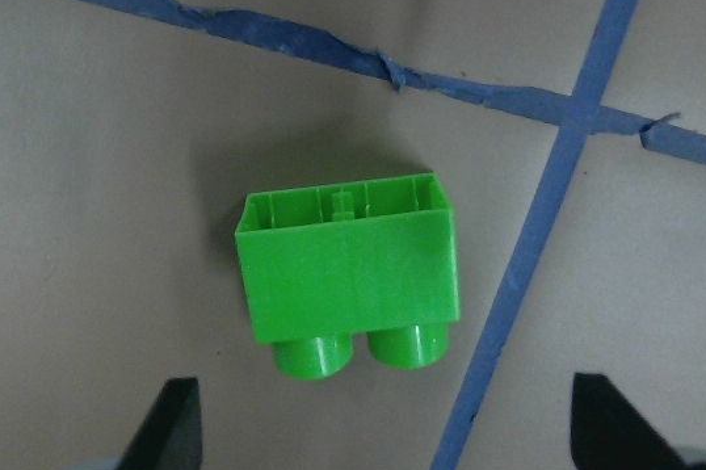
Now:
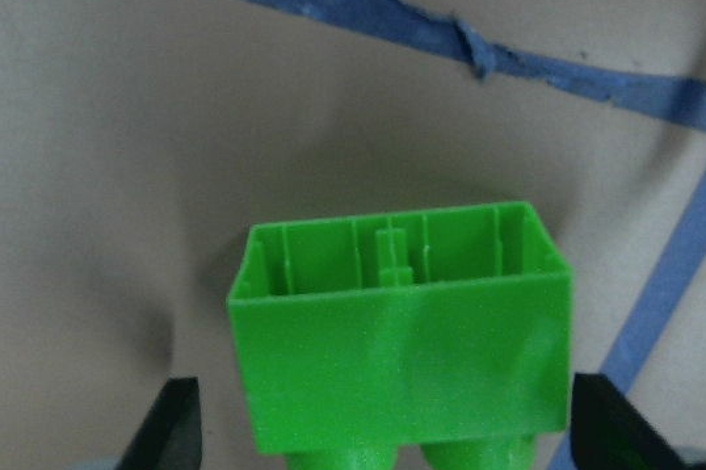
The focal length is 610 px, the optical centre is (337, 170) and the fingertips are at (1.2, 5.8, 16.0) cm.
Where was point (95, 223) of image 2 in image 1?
[138, 196]
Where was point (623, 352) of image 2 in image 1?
[512, 282]
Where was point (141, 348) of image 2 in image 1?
[169, 284]
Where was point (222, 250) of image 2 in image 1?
[227, 213]
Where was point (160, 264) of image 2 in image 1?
[183, 224]
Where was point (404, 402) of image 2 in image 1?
[353, 300]
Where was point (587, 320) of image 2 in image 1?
[483, 258]
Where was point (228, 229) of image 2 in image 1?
[231, 199]
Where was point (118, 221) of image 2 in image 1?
[154, 194]
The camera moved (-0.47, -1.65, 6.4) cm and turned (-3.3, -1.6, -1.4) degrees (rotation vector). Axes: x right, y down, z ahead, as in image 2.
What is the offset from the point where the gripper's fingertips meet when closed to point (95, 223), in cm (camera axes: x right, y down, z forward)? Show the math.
In image 1: (138, 196)
Lens distortion: small
Corrected for the turn = (138, 196) rotated by (3.3, 1.6, 1.4) degrees = (157, 156)
Shift in y = 156 - 223 = -67 px
Pixels from centre = 156 - 170 = -14 px
Depth = (focal length * move down - pixels from centre * move ahead) / shift = (610 * (-1.65) - (-14) * 6.4) / (-67) = (-1006.5 - (-89.6)) / (-67) = -916.9 / (-67) = 13.7 cm
Right of the camera = (x - centre x) * depth / focal length = (95 - 337) * 13.7 / 610 = -5.4 cm
Down from the camera = (y - centre y) * depth / focal length = (223 - 170) * 13.7 / 610 = 1.2 cm
Offset = (right, down, depth) - fingertips = (-5.4, 1.2, 13.7) - (1.2, 5.8, 16.0) = (-6.6, -4.6, -2.3) cm
If I closed now, would that point be between the fingertips? no
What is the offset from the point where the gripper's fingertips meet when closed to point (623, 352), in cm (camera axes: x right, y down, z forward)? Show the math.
In image 1: (512, 282)
Lens distortion: small
Corrected for the turn = (512, 282) rotated by (3.3, 1.6, 1.4) degrees = (527, 251)
Shift in y = 251 - 352 = -101 px
Pixels from centre = 251 - 170 = 81 px
Depth = (focal length * move down - pixels from centre * move ahead) / shift = (610 * (-1.65) - 81 * 6.4) / (-101) = (-1006.5 - 518.4) / (-101) = -1524.9 / (-101) = 15.1 cm
Right of the camera = (x - centre x) * depth / focal length = (623 - 337) * 15.1 / 610 = 7.1 cm
Down from the camera = (y - centre y) * depth / focal length = (352 - 170) * 15.1 / 610 = 4.5 cm
Offset = (right, down, depth) - fingertips = (7.1, 4.5, 15.1) - (1.2, 5.8, 16.0) = (5.9, -1.3, -0.9) cm
If I closed now, would that point be between the fingertips? no
